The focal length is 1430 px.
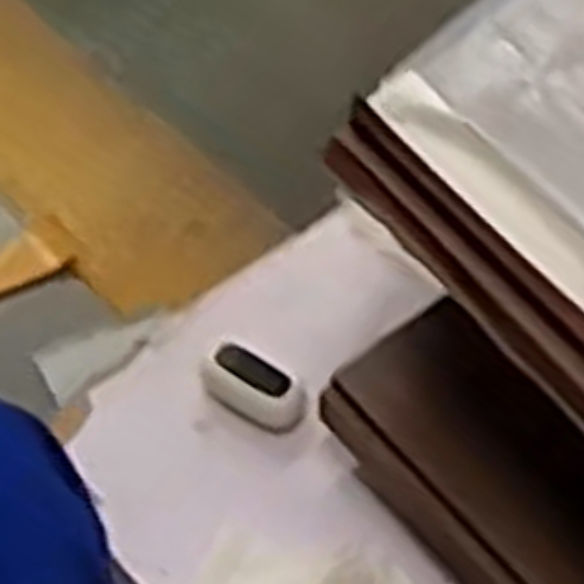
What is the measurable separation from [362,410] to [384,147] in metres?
0.20

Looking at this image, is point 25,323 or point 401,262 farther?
point 25,323

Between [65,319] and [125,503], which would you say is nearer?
[125,503]

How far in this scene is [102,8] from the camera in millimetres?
1742

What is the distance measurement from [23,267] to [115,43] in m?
0.50

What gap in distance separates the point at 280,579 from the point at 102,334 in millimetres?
369

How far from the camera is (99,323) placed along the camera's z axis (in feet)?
4.06

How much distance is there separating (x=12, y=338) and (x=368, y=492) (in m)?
0.43

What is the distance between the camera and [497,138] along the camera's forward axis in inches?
29.59

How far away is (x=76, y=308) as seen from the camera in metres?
1.24

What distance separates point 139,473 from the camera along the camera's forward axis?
95.1cm

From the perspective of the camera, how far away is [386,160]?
2.453 feet

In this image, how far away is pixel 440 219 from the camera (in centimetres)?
73.5

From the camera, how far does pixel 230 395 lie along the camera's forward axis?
95.3 cm

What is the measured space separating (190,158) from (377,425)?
0.50m

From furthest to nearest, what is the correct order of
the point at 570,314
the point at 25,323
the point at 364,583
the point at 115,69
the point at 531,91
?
the point at 115,69
the point at 25,323
the point at 364,583
the point at 531,91
the point at 570,314

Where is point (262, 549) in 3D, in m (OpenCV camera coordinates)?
(-0.019, 0.163, 0.904)

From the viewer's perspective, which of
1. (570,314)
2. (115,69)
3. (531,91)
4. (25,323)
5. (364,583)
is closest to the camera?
(570,314)

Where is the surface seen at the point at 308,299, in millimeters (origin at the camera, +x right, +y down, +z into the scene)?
(11, 5, 970)

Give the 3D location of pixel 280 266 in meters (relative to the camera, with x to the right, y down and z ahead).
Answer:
(-0.008, -0.018, 1.011)

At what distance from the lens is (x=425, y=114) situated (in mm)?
756

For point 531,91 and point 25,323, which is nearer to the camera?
point 531,91

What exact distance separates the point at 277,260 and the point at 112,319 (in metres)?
0.26
